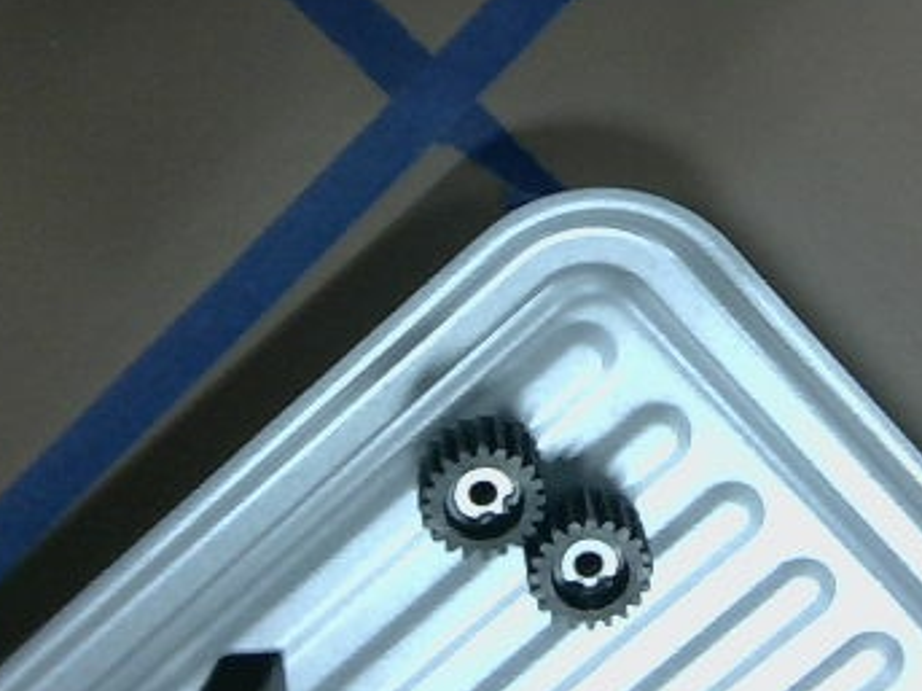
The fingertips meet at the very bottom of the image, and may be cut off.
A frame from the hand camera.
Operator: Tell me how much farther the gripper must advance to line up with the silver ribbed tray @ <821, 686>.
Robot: 65 millimetres.
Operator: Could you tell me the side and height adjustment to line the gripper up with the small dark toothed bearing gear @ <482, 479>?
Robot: 26 millimetres left and 10 millimetres up.
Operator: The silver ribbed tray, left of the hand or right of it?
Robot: Right.
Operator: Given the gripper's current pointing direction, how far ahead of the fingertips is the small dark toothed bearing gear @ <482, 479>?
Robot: 49 millimetres.
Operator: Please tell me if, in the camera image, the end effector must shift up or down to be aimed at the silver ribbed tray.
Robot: Down.
